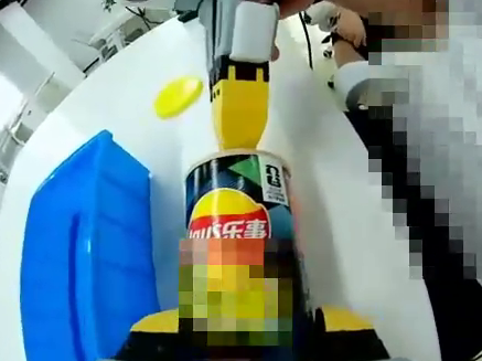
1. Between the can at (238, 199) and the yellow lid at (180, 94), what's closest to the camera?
The can.
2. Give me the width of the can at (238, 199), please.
Roughly 5.3 cm.
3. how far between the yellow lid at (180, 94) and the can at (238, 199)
Roughly 22.6 cm.
